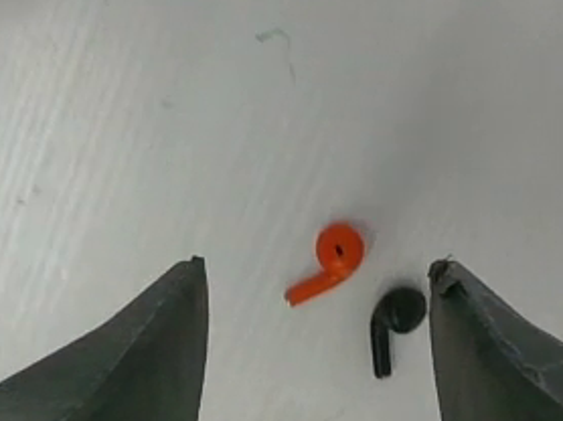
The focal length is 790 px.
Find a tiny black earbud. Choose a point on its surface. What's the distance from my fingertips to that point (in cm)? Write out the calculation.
Where the fingertips would meet: at (318, 276), depth ≈ 14.9 cm
Tiny black earbud: at (401, 310), depth ≈ 25.4 cm
Ahead = object depth - fingertip depth = 25.4 - 14.9 = 10.5 cm
Right of the fingertips ≈ 2.6 cm
Down from the fingertips ≈ 2.3 cm
Straight-line distance = √(ahead² + right² + down²) = √(10.5² + 2.6² + 2.3²) = 11.1 cm
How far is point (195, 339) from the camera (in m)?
0.136
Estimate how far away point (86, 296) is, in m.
0.259
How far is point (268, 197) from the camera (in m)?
0.256
